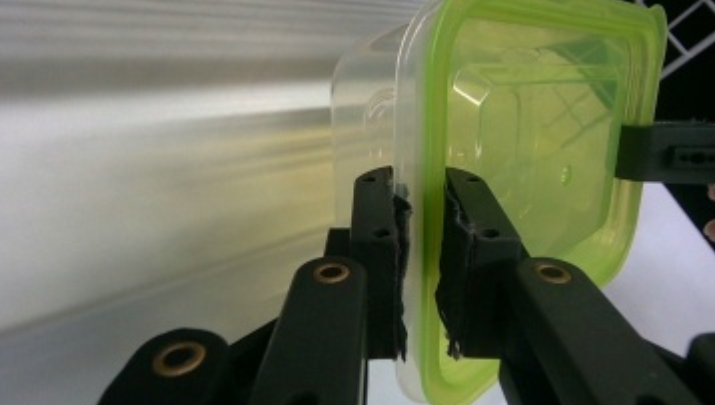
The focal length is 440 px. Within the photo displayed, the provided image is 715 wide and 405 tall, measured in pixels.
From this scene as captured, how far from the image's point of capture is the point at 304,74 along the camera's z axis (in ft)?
0.749

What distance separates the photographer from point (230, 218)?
0.556 ft

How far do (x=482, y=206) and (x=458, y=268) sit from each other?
14 millimetres

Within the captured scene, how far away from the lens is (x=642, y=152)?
177mm

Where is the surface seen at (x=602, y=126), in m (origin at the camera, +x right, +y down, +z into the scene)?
(0.109, -0.034, 0.187)

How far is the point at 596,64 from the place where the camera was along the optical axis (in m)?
0.177

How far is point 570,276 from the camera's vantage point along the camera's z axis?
2.79 inches

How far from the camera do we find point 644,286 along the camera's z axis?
31.9 centimetres

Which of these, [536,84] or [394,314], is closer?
[394,314]

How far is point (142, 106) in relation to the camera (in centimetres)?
17.3

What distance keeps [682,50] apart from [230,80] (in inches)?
11.06

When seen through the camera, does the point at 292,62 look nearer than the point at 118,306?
No

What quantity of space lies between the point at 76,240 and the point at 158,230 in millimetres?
24

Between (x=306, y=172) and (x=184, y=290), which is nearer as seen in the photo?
(x=184, y=290)

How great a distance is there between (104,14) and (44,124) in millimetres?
62

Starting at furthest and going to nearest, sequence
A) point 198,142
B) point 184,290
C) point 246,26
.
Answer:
point 246,26, point 198,142, point 184,290

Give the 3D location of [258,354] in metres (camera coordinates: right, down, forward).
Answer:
(-0.015, 0.023, 0.068)

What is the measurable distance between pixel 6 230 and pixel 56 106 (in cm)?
4.9

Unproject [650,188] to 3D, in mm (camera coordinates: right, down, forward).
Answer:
(288, -14, 412)

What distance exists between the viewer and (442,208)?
9.8cm

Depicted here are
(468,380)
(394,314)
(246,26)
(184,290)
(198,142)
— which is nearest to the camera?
(394,314)

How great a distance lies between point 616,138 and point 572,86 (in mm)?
37

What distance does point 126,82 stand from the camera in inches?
6.88
